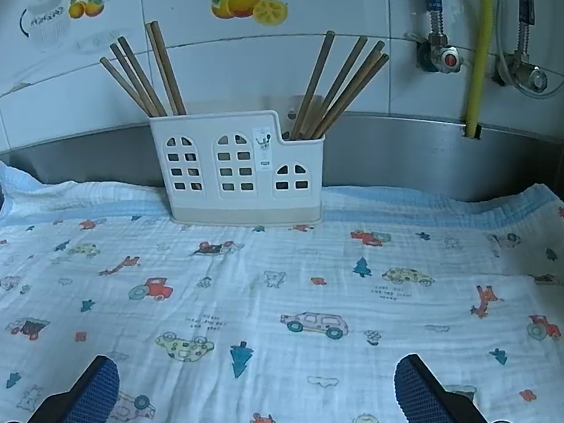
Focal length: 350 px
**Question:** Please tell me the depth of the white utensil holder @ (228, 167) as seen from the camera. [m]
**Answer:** 0.381m

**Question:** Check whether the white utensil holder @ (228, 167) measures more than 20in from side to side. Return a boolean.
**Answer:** false

